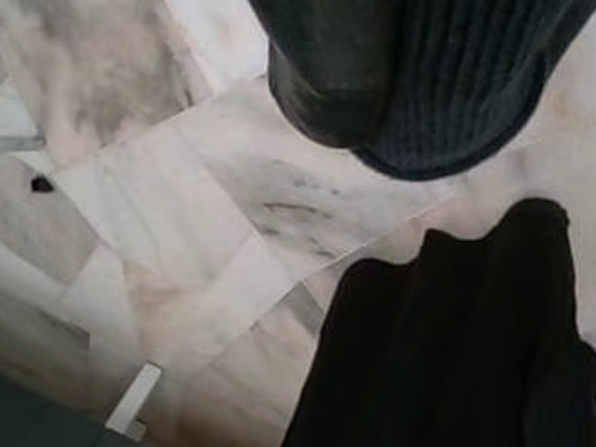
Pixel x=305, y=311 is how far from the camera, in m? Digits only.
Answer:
1.253
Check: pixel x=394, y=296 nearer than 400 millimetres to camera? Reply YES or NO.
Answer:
NO
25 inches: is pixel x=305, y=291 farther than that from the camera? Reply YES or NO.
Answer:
YES
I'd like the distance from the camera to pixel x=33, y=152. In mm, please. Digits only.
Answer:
1245
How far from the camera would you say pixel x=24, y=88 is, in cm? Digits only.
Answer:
116.0
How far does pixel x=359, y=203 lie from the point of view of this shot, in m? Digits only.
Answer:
1.065
